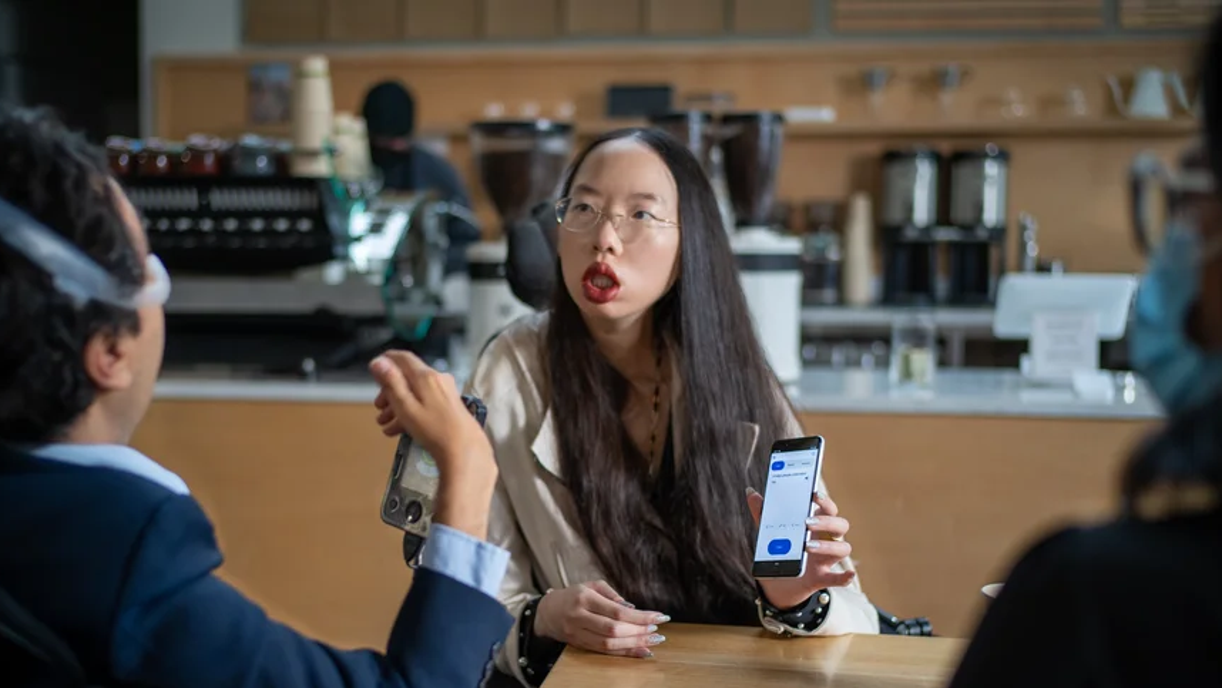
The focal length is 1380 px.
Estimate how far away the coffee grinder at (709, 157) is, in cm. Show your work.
Edges: (651, 115), (733, 234)
True span: about 33.2 cm
Span in the image = sqrt((733 - 651)^2 + (234 - 115)^2) = 145 px
Distance = focal length * true span / span in the image = 1380 * 33.2 / 145 = 316.0 cm
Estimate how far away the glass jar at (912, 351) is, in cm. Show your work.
Edges: (917, 313), (911, 387)
True span: about 17.3 cm
Span in the image = sqrt((917 - 911)^2 + (387 - 313)^2) = 74 px
Distance = focal length * true span / span in the image = 1380 * 17.3 / 74 = 322.6 cm
